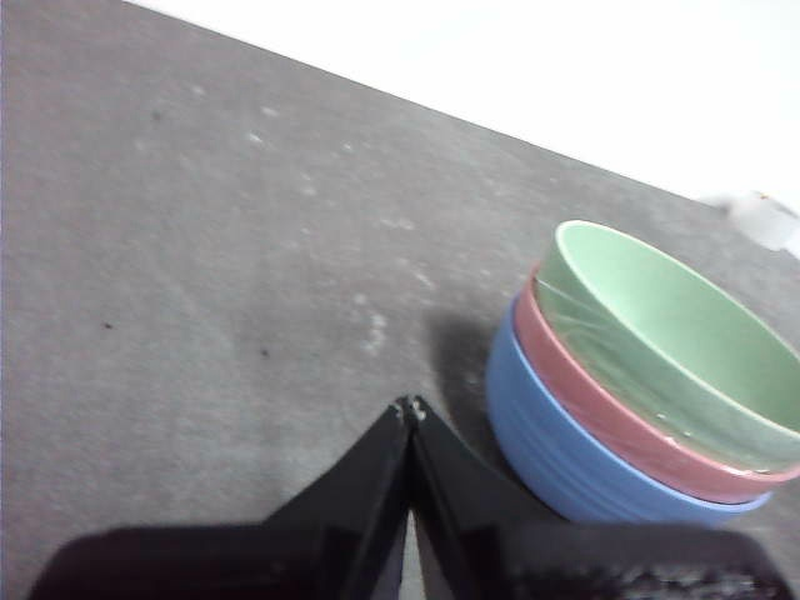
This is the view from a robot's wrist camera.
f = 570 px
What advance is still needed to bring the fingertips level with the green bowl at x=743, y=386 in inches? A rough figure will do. 6 inches
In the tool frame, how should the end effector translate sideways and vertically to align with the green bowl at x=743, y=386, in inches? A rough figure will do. Right: 7 inches, down: 3 inches
